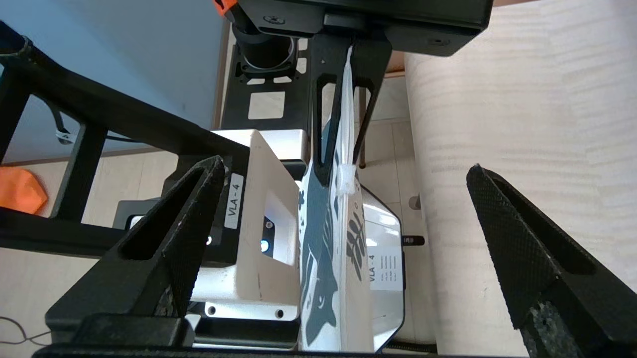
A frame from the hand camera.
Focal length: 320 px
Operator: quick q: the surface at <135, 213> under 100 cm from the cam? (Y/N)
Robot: Y
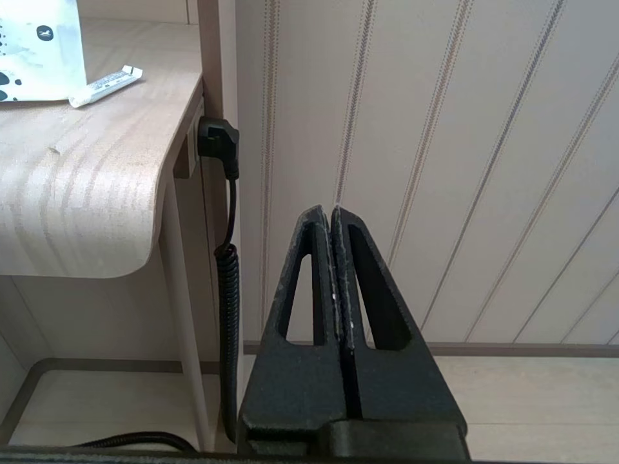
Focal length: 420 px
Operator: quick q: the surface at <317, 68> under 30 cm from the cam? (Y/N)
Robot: N
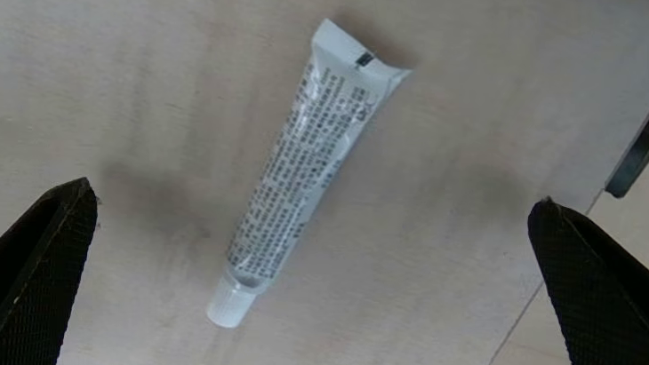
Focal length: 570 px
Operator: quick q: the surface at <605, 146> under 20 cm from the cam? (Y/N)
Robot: Y
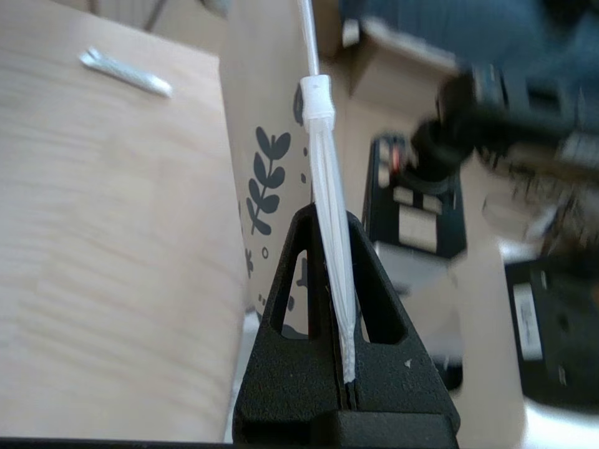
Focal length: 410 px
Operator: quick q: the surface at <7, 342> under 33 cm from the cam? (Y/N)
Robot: Y
